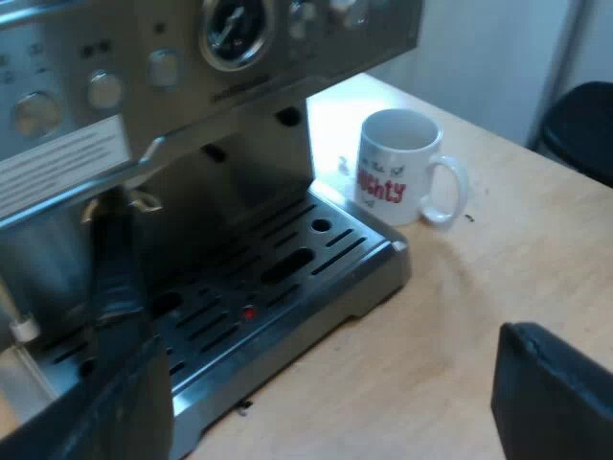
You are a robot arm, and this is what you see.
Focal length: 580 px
(1) what depth is point column 125, row 176 at
Reply in plain English.
Solution: Its depth is about 28cm.
(2) what depth is point column 513, row 268 at
Reply in plain English.
Solution: Its depth is about 56cm.
(3) what depth is point column 345, row 164 at
Reply in plain English.
Solution: Its depth is about 68cm.
(4) what depth is the white mug at column 397, row 167 at
Reply in plain English.
Solution: Its depth is about 55cm.
